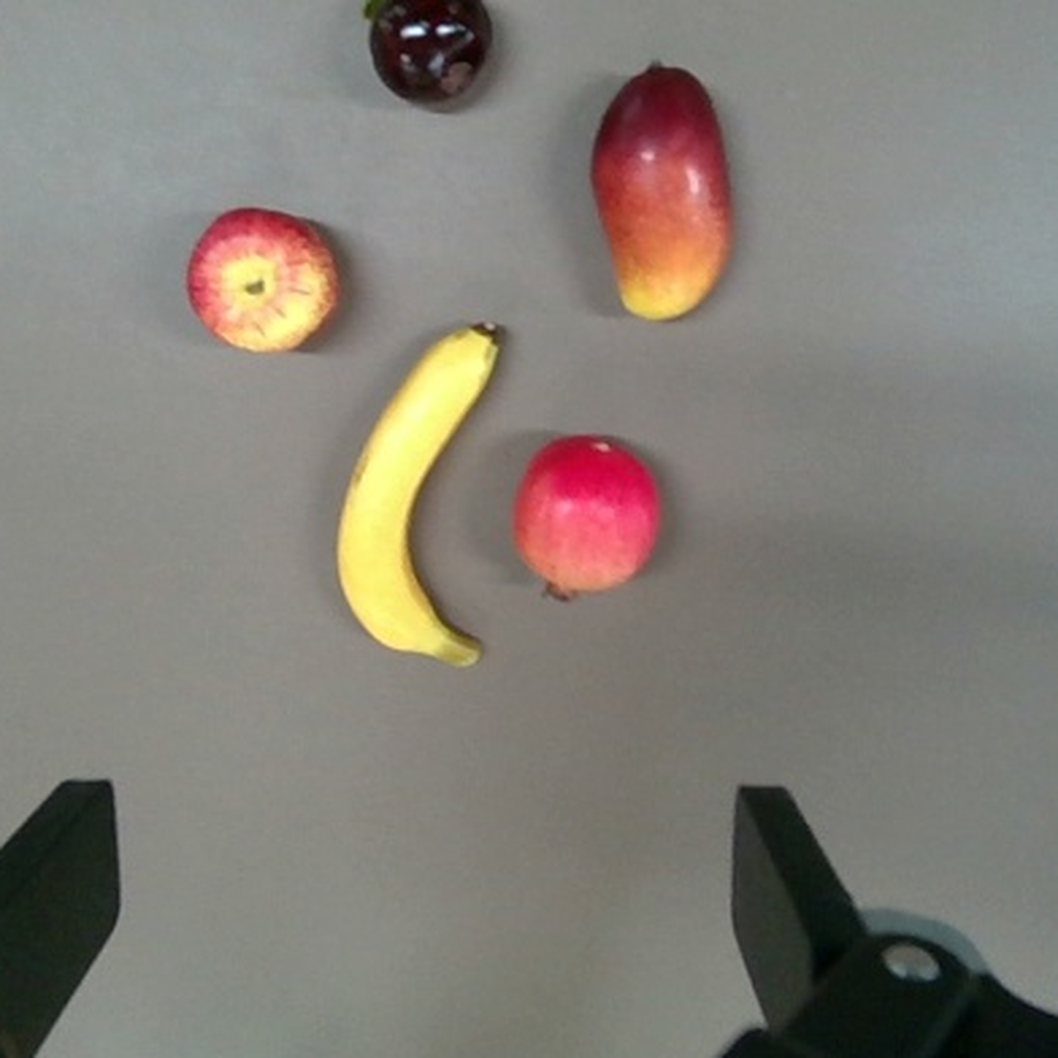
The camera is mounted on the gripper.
With the gripper opened to 6 inches, will the fruit group at <658, 161> fit between the fingers? True or false?
True.
I'd like to know the distance between the dark purple fruit at <431, 28> and the banana at <418, 420>. Round it.
About 8 inches.
The fruit group at <658, 161>: how long? Round it.
About 5 inches.
